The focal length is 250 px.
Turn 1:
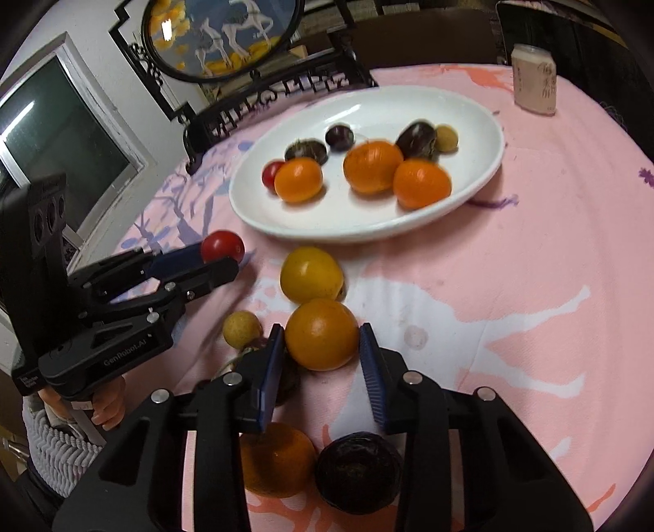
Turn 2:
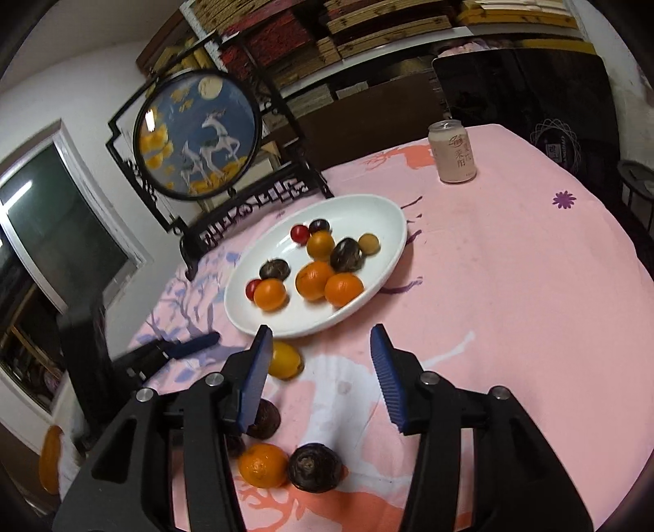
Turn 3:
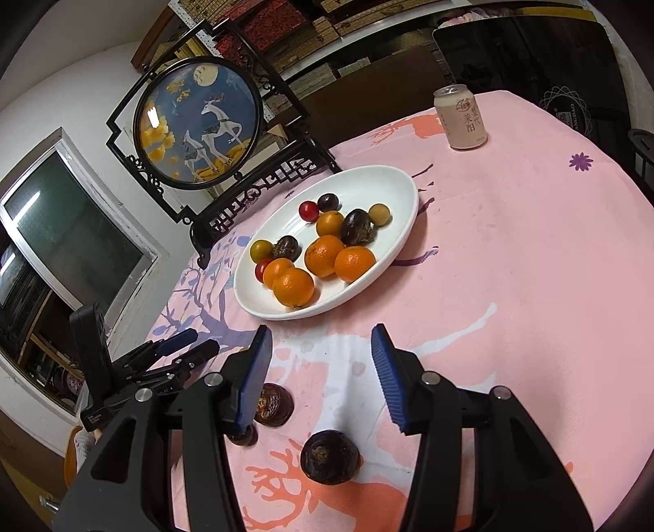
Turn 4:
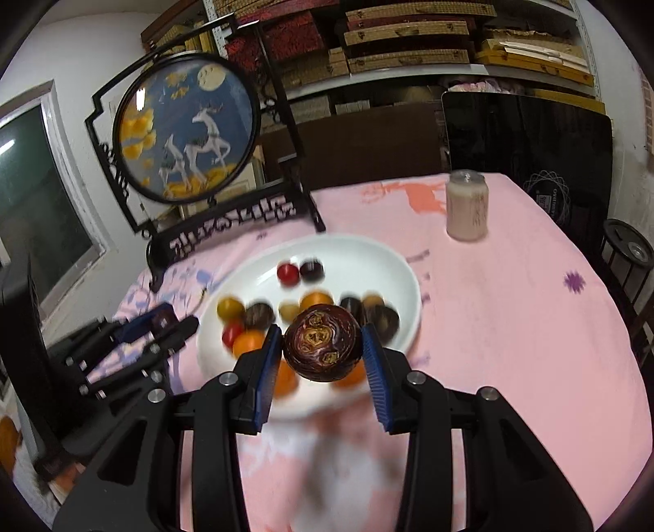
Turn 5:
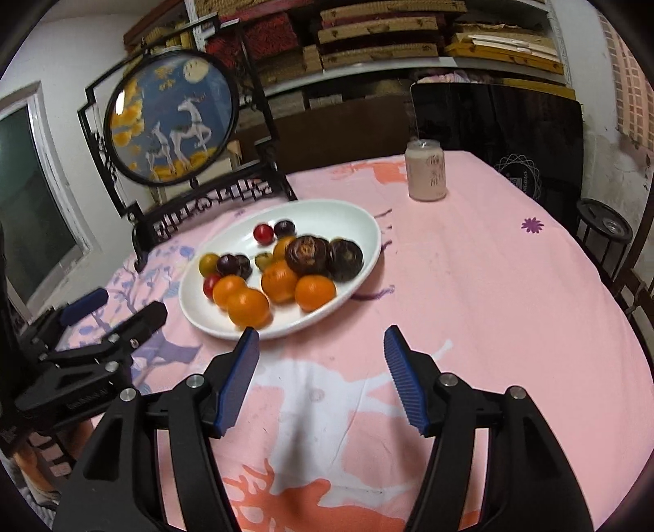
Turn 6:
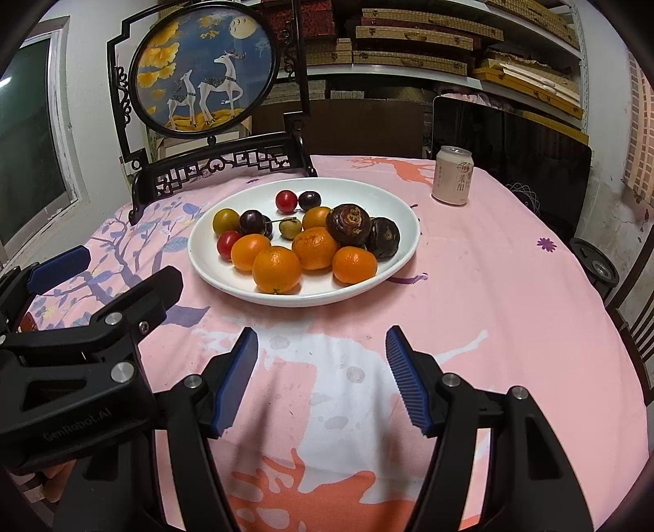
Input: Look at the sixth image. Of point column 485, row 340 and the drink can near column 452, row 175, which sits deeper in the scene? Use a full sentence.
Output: The drink can near column 452, row 175 is the more distant one.
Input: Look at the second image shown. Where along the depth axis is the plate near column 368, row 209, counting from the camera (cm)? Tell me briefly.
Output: The depth is 35.0 centimetres.
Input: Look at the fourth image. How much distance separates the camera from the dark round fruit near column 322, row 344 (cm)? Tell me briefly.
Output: 11.3 centimetres or so.
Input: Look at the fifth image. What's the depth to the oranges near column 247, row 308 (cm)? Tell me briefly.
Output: I'd say 22.0 centimetres.
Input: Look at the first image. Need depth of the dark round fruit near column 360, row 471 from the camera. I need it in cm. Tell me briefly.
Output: Depth: 7.8 centimetres.
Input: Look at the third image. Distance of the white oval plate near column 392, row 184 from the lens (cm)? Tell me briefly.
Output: 29.7 centimetres.
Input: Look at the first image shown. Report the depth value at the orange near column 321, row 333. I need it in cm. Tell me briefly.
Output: It's 10.8 centimetres away.
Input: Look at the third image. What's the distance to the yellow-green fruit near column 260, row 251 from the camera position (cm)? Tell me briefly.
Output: It's 33.5 centimetres away.
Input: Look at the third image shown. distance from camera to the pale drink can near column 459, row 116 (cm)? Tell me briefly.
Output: Estimated at 25.7 centimetres.
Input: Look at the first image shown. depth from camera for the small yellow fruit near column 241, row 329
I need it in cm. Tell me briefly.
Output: Somewhere near 14.5 centimetres.
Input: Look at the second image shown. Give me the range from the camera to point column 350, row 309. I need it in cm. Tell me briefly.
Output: 21.9 centimetres from the camera.
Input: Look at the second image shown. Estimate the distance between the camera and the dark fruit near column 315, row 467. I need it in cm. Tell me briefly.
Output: About 13.4 centimetres.
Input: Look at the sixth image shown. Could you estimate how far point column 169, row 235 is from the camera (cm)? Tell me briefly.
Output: About 32.9 centimetres.
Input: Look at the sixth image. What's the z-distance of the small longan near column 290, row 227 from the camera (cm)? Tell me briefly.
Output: 27.3 centimetres from the camera.
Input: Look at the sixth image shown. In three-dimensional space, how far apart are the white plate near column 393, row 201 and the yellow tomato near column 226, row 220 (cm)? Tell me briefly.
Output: About 20.6 centimetres, straight-line.
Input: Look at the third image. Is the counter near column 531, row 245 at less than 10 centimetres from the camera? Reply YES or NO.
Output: NO.
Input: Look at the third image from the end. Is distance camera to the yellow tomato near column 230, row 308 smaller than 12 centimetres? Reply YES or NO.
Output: NO.
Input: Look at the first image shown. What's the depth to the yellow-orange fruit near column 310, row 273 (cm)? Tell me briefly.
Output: About 13.7 centimetres from the camera.
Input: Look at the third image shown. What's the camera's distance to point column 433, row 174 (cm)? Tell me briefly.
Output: Its depth is about 29.4 centimetres.
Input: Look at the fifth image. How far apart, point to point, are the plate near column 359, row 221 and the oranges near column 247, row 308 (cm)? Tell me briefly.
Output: 17.9 centimetres
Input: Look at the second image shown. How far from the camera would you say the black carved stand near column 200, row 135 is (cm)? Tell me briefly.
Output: Looks like 43.9 centimetres.
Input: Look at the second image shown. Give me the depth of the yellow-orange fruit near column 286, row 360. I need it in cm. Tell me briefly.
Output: Estimated at 21.8 centimetres.
